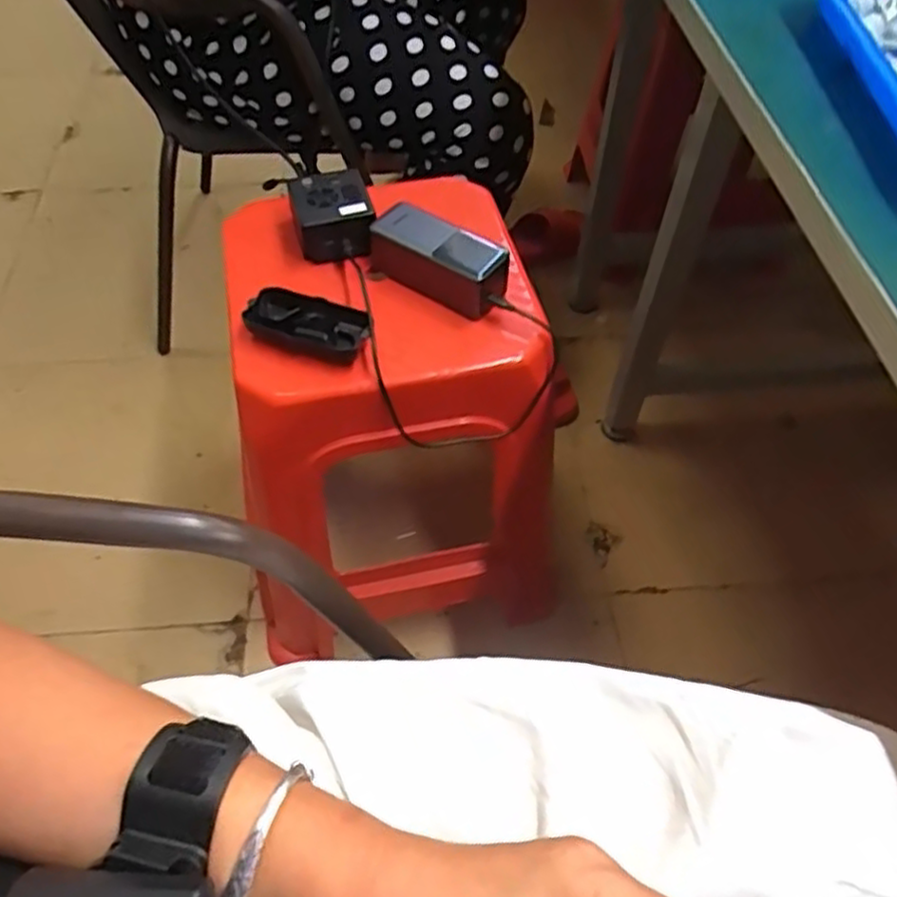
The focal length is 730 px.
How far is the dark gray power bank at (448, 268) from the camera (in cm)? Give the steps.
Endpoints: (370, 227), (506, 291)
Physical span ≈ 14.1 cm
Span in pixels = √((506 - 370)² + (291 - 227)²) = 150 px
Depth = focal length × physical span / span in pixels = 730 × 14.1 / 150 = 68.6 cm
